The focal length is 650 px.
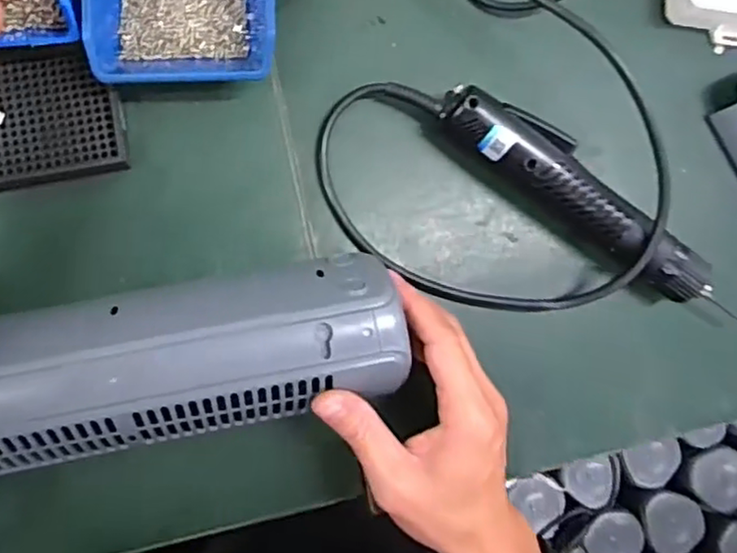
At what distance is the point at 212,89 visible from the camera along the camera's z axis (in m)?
0.417

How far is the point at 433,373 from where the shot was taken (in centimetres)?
37.5

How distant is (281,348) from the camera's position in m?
0.345

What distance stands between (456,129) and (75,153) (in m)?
0.247

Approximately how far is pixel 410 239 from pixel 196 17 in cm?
20.7

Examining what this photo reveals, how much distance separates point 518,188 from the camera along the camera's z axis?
442 millimetres

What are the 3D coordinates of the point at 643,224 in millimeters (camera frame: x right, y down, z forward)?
(171, -37, 443)

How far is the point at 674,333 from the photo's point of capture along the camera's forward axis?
48.3 centimetres

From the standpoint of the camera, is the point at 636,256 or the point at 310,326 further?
the point at 636,256

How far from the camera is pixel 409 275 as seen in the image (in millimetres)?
444

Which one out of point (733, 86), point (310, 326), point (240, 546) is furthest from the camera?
point (240, 546)

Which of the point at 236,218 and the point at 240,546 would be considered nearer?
the point at 236,218

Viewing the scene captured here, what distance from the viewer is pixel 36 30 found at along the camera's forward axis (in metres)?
0.374

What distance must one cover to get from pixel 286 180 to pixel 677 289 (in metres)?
0.262

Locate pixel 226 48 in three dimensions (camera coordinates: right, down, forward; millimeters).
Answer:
(-95, -152, 407)

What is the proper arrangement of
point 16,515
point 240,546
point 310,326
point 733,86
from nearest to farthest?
point 310,326, point 16,515, point 733,86, point 240,546

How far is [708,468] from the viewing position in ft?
3.166

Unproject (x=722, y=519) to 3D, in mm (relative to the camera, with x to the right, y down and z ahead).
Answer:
(446, 302, 970)

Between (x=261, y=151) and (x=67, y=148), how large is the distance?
0.126 metres

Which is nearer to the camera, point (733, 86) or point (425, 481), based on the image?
point (425, 481)

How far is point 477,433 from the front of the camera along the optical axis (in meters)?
0.368

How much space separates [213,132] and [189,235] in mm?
71

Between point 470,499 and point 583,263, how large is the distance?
0.610 ft
